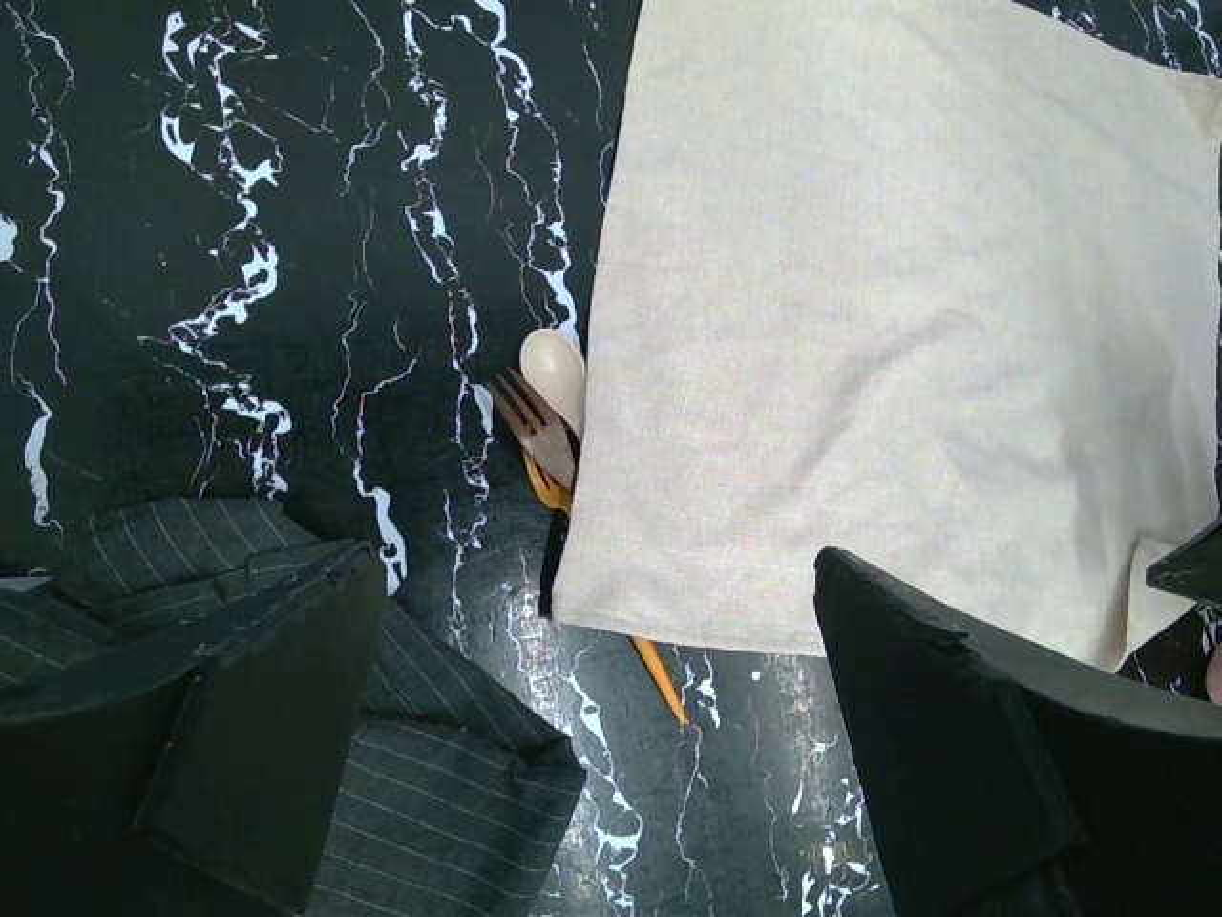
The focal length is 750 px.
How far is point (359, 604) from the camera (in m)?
0.133
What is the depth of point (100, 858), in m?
0.067
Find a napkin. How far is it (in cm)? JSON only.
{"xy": [905, 306], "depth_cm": 48.1}
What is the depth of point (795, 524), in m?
0.435
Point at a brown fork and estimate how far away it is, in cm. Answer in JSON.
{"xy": [531, 421], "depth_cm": 38.0}
